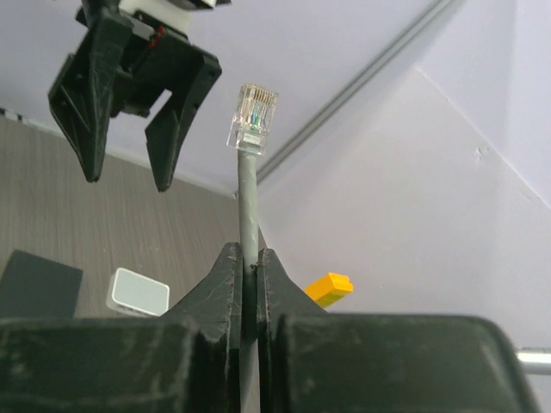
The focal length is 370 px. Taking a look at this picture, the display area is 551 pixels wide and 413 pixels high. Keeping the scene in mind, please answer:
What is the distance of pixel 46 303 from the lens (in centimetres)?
49.5

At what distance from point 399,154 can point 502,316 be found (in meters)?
0.404

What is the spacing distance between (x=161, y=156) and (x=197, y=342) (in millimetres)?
313

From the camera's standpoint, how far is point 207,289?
9.5 cm

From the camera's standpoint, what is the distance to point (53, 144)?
2.347ft

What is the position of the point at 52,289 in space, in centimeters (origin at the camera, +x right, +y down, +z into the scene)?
(-31.8, 11.9, 51.4)

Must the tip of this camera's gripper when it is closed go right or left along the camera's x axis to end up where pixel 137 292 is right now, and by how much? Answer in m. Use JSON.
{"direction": "left", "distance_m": 0.225}

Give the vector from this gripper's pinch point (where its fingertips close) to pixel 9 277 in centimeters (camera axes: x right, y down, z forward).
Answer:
(-35.1, 7.6, 33.3)

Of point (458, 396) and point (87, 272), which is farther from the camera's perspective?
point (87, 272)

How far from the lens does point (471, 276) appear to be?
2.421 feet

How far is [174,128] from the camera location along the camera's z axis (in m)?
0.324

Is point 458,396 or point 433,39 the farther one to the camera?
point 433,39

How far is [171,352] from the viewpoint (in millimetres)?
32

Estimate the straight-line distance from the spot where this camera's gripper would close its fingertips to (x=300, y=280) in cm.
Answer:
86.2

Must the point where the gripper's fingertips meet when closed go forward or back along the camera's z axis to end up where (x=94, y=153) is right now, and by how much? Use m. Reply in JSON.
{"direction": "forward", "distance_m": 0.127}

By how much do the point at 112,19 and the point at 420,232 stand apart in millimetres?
739

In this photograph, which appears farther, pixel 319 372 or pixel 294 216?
pixel 294 216

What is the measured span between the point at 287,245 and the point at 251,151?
3.069 ft

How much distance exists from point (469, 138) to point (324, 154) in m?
0.367

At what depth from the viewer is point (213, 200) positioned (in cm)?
101.4

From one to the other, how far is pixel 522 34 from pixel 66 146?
0.958m

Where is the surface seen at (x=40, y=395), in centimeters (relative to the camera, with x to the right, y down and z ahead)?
(-1.9, 1.6, 2.9)

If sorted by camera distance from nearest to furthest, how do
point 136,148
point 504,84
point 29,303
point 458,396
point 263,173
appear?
point 458,396
point 29,303
point 504,84
point 136,148
point 263,173

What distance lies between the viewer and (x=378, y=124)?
955mm

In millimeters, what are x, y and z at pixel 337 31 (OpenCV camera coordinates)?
(143, -405, 869)

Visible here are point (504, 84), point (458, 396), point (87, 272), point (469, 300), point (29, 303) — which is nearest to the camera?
point (458, 396)

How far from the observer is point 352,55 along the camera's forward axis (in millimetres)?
935
